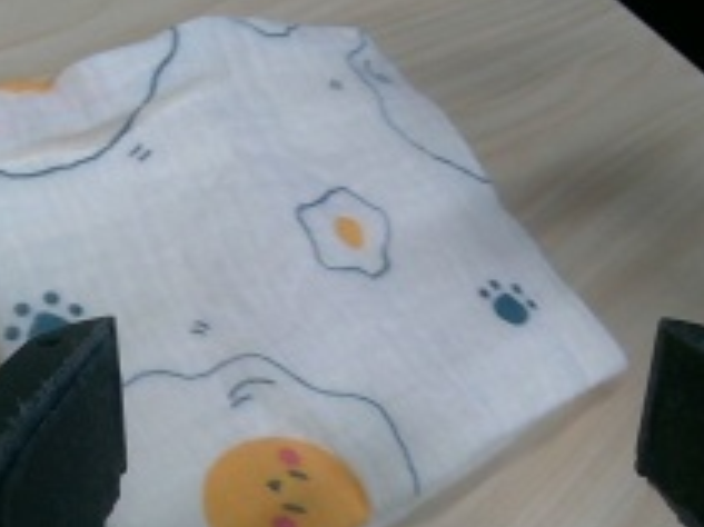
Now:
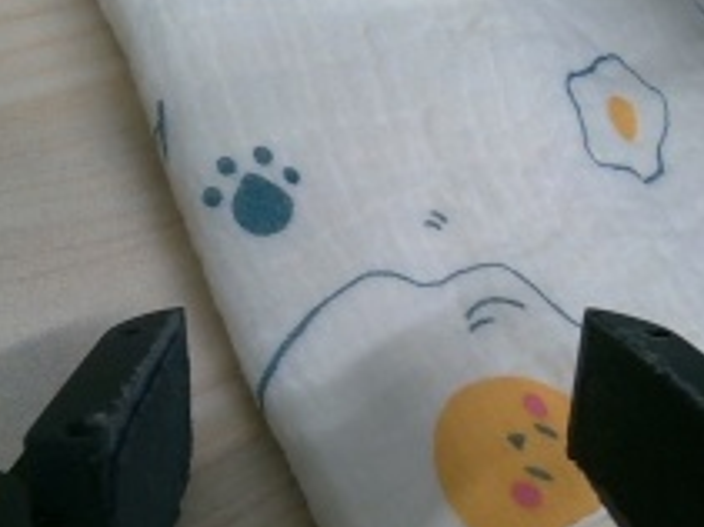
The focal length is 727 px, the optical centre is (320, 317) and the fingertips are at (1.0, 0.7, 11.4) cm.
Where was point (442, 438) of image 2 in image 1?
[210, 488]
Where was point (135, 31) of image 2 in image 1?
out of view
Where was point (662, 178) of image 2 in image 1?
[387, 272]
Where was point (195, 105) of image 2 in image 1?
out of view
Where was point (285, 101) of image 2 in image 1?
[69, 256]
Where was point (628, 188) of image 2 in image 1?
[356, 283]
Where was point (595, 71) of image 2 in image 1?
[325, 201]
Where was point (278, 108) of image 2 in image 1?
[64, 262]
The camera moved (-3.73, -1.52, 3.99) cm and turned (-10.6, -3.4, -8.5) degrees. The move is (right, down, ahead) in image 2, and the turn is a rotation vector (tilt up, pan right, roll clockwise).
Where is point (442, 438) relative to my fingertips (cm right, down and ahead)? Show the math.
Same point in image 1: (210, 488)
Lens distortion: small
Without the rotation = (210, 488) rotated by (10.6, 3.4, 8.5) degrees = (242, 336)
Parallax in x = 242 − 442 = -200 px
Pixels from centre = 242 − 320 = -78 px
Depth = (focal length × move right − pixels from centre × move ahead) / parallax = (727 × (-3.73) − (-78) × 3.99) / (-200) = (-2711.71 − (-311.22)) / (-200) = -2400.49 / (-200) = 12.0 cm
Right of the camera = (x − centre x) × depth / focal length = (442 − 320) × 12.0 / 727 = 2.0 cm
Down from the camera = (y − centre y) × depth / focal length = (438 − 317) × 12.0 / 727 = 2.0 cm
Offset = (right, down, depth) − fingertips = (2.0, 2.0, 12.0) − (1.0, 0.7, 11.4) = (1.0, 1.3, 0.6) cm
Between the fingers? maybe
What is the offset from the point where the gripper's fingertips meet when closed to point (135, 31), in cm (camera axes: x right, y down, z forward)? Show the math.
Same point in image 1: out of view, so can't triangulate
Depth ≈ 12.1 cm
Right of the camera = (x − centre x) × depth / focal length = (135 − 320) × 12.1 / 727 = -3.1 cm
Down from the camera = (y − centre y) × depth / focal length = (31 − 317) × 12.1 / 727 = -4.8 cm
Offset = (right, down, depth) − fingertips = (-3.1, -4.8, 12.1) − (1.0, 0.7, 11.4) = (-4.1, -5.5, 0.7) cm
Between the fingers? no
